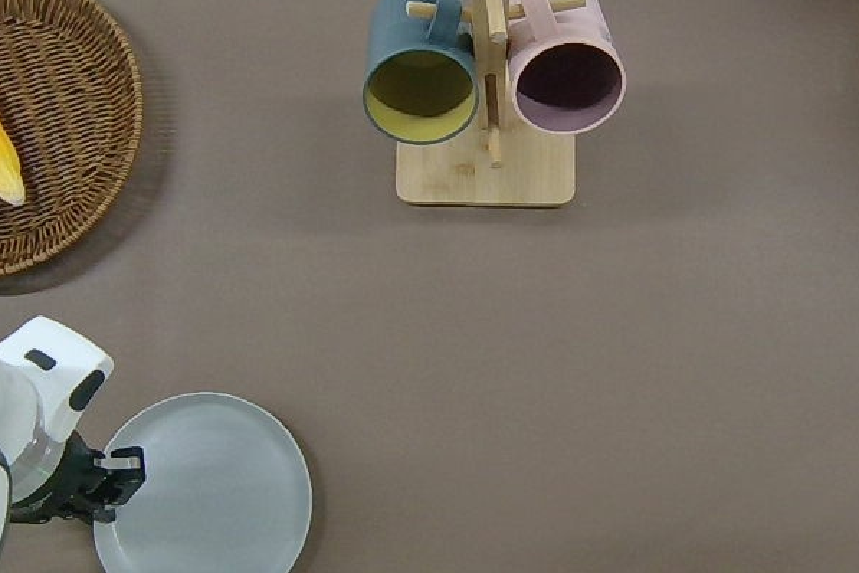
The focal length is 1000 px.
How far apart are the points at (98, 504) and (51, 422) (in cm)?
15.6
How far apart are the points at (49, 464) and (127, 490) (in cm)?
12.7
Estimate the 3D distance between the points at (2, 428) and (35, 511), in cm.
12.5
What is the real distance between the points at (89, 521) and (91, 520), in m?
0.002
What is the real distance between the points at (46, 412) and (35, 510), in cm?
9.4
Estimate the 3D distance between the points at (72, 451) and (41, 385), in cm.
6.7
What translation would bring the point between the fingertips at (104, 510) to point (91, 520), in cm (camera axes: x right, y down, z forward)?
-0.3, 0.4, -1.9
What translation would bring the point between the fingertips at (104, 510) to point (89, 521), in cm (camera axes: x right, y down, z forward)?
-0.4, 0.5, -1.9
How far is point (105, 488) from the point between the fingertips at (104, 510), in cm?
5.6
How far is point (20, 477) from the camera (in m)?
0.636
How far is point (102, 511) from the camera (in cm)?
81.0
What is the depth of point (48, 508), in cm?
70.0
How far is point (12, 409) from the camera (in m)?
0.610
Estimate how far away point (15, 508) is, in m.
0.682
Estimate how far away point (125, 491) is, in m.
0.776
